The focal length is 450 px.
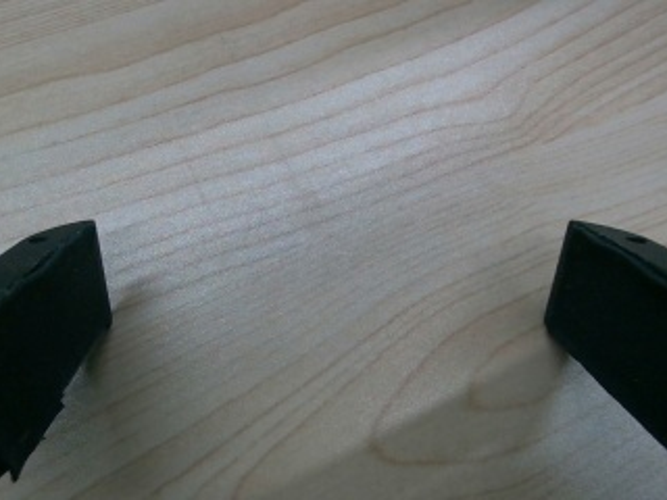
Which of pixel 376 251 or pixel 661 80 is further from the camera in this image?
pixel 661 80

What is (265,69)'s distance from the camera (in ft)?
0.40

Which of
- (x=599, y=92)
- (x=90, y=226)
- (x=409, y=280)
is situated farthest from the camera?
(x=599, y=92)

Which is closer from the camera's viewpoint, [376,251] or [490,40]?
[376,251]

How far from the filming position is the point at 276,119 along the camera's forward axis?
0.12 metres

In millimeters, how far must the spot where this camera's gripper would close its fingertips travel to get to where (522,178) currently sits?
49

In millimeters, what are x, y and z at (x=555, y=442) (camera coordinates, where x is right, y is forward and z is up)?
(43, 91, -37)

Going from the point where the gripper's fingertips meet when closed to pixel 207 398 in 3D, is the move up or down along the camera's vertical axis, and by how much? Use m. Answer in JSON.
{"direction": "down", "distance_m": 0.028}

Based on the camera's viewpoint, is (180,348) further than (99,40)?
No

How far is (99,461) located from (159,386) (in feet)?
0.06

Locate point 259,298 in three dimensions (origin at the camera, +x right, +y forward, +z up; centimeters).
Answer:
(-1.6, 9.7, -1.1)

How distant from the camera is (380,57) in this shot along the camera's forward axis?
12.6 cm

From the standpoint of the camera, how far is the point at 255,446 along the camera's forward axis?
8.5 centimetres

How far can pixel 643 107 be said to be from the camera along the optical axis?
0.13m

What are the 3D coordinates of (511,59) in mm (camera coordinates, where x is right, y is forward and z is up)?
(49, 129, 53)

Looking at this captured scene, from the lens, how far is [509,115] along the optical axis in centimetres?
12.1

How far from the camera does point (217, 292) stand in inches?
3.80

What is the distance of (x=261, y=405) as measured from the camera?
0.09 m

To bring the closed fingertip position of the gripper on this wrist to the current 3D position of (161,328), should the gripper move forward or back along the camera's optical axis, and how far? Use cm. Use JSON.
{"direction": "back", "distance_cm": 2.0}

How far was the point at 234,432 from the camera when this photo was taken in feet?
0.28

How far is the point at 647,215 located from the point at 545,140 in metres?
0.03

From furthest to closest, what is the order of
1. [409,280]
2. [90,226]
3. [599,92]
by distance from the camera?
[599,92], [409,280], [90,226]

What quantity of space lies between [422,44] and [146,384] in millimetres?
113

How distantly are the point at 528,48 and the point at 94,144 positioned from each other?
12.0cm

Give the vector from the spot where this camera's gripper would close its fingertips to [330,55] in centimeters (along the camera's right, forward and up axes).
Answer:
(-0.2, 1.3, 5.6)

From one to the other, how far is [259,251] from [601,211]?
0.267 ft
